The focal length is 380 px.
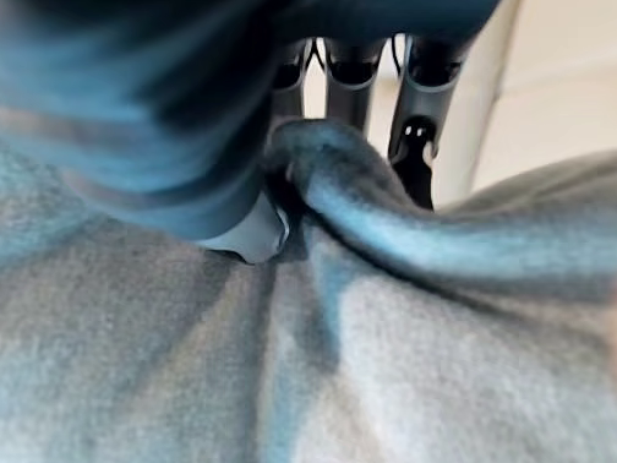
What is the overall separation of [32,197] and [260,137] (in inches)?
2.30

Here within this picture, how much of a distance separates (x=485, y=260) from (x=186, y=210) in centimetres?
7.2

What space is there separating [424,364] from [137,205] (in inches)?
2.99

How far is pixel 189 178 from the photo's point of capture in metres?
0.076

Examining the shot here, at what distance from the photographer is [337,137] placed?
110 millimetres

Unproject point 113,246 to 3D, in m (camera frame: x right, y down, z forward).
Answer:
(-0.050, 0.004, 0.095)

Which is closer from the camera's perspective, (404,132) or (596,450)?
(596,450)

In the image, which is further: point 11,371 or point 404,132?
point 404,132

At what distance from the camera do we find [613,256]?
0.288 feet

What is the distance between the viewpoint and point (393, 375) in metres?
0.096

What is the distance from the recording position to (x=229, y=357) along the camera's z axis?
9.9 centimetres

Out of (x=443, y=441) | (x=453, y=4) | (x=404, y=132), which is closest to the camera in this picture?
(x=453, y=4)

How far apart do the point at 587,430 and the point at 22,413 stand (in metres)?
0.129

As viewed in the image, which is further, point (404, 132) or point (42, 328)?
point (404, 132)

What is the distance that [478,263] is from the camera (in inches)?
3.93

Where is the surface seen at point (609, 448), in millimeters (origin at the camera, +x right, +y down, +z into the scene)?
(62, 45, 86)

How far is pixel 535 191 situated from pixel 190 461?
0.353 feet

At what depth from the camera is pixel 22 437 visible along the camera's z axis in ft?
0.283

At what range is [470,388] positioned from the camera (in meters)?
0.093

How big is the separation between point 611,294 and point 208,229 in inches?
3.56

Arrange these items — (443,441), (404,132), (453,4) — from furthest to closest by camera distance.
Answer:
(404,132), (443,441), (453,4)

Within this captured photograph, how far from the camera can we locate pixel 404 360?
9.6 cm

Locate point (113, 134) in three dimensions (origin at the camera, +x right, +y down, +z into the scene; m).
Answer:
(-0.033, -0.016, 0.062)
